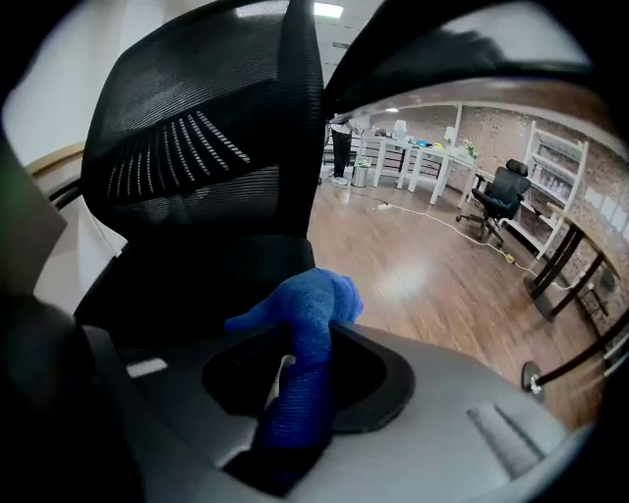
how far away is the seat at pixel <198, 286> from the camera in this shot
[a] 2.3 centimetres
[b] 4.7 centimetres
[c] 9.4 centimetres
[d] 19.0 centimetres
d
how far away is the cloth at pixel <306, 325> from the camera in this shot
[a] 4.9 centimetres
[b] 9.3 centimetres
b
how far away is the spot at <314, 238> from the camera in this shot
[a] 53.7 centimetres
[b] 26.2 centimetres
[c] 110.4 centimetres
c
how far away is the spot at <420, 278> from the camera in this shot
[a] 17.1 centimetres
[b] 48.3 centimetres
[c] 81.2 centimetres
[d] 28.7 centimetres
c
